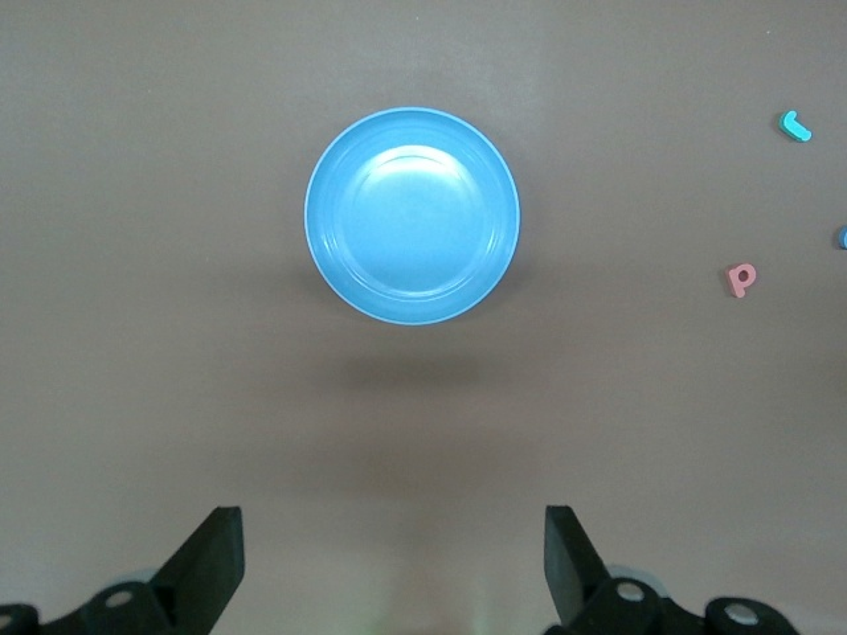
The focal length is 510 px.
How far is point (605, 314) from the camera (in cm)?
52.3
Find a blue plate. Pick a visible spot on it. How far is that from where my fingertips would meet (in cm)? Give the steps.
Where the fingertips would meet: pixel (395, 517), depth ≈ 16.4 cm
Blue plate: pixel (412, 217), depth ≈ 49.0 cm
Forward = object depth - fingertip depth = 49.0 - 16.4 = 32.6 cm
Right of the fingertips ≈ -0.4 cm
Down from the fingertips ≈ -16.3 cm
Total distance = √(forward² + right² + down²) = √(32.6² + (-0.4)² + (-16.3)²) = 36.5 cm
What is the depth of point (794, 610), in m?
0.628
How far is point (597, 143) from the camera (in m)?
0.477
